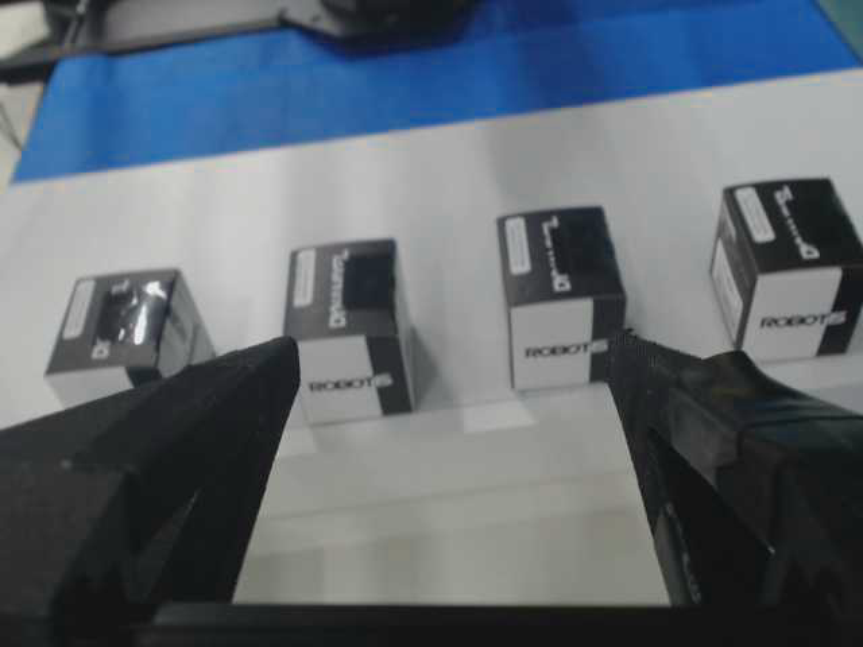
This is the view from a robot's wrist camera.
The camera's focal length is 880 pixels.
the box near (561, 276), width
Use m. Roughly is fine. Leave out the unit. 0.05
what is distance of the box near (561, 276) to the camera
Use m. Roughly is fine. Leave out the unit. 0.36
What's the real length of the box near (561, 276), longest dimension? Use m. Roughly is fine. Leave out the unit. 0.08
